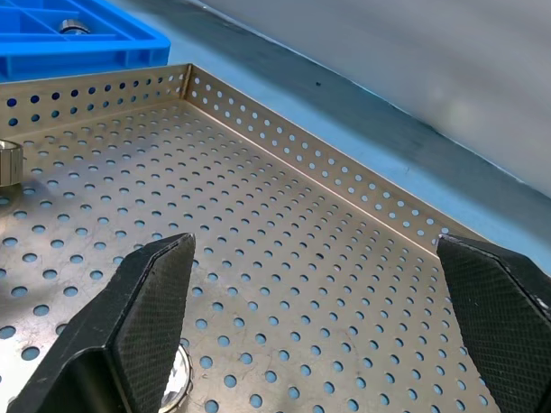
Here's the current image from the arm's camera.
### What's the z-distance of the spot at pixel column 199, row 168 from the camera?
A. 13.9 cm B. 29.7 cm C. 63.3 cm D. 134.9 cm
B. 29.7 cm

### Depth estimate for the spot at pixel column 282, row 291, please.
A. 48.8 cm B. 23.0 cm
B. 23.0 cm

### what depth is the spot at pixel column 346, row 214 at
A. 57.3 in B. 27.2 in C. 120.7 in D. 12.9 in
D. 12.9 in

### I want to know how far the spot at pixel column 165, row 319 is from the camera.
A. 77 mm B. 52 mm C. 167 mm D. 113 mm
A. 77 mm

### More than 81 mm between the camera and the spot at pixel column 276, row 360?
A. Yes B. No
A. Yes

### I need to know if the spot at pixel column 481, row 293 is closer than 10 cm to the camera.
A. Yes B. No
A. Yes

